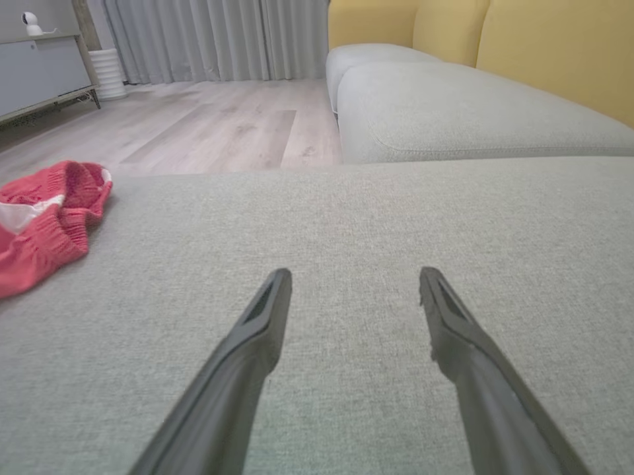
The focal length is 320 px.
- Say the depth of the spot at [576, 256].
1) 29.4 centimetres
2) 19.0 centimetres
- 2
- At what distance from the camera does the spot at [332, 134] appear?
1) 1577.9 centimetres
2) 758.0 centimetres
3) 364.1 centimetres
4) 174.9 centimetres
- 4
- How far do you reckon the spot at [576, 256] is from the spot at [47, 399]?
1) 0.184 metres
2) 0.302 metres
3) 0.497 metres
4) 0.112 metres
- 2
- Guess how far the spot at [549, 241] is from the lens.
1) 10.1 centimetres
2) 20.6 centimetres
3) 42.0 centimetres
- 2
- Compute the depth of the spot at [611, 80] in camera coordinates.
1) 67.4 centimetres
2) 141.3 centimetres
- 1
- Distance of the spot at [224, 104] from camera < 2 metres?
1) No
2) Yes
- 1
